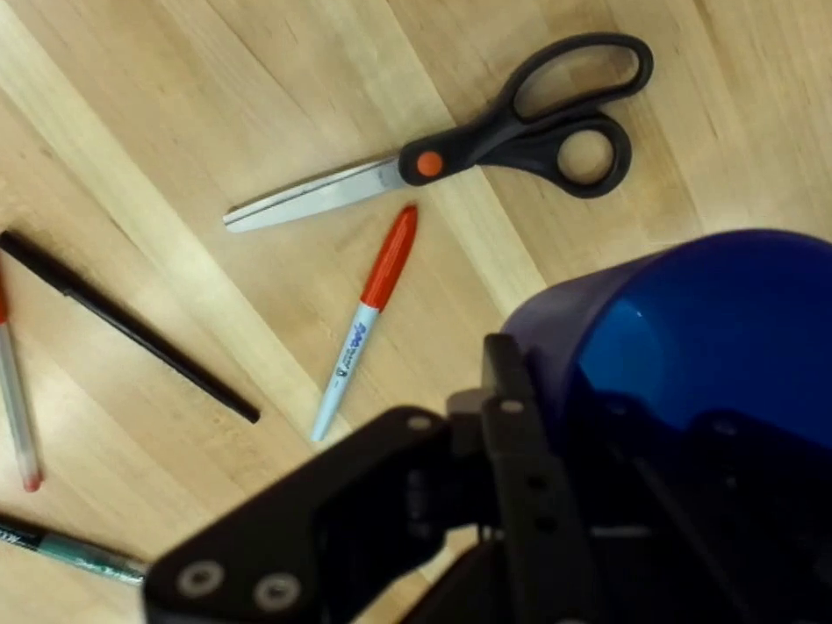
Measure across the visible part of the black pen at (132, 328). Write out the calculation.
True span ≈ 14.8 cm
Edge pixels: (0, 235), (258, 418)
Apparent span = sqrt((258 - 0)^2 + (418 - 235)^2) = 316 px
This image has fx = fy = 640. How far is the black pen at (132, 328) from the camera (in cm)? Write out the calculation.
Distance = focal length * true span / apparent span = 640 * 14.8 / 316 = 30.0 cm
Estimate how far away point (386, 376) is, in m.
0.34
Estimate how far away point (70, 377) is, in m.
0.33
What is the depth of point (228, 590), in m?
0.08
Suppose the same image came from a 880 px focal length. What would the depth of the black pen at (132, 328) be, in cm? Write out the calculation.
Distance = focal length * true span / apparent span = 880 * 14.8 / 316 = 41.2 cm
